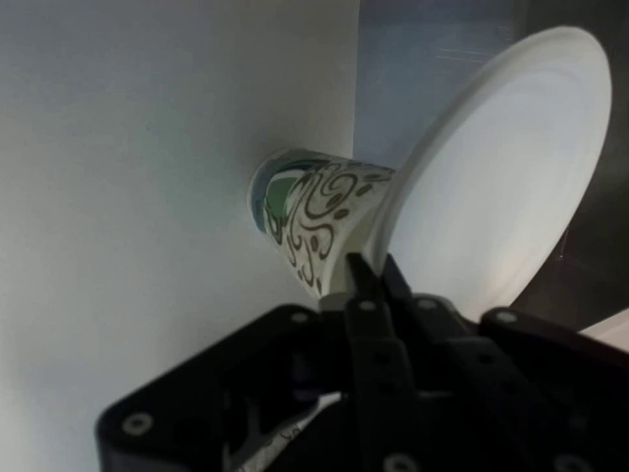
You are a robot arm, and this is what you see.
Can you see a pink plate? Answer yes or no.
no
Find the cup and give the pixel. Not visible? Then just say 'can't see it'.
(316, 203)
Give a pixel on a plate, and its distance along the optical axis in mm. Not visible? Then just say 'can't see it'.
(502, 171), 183mm
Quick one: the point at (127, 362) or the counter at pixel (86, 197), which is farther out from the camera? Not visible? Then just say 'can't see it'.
From the camera's viewpoint, the farther of the counter at pixel (86, 197) and the point at (127, 362) is the point at (127, 362).
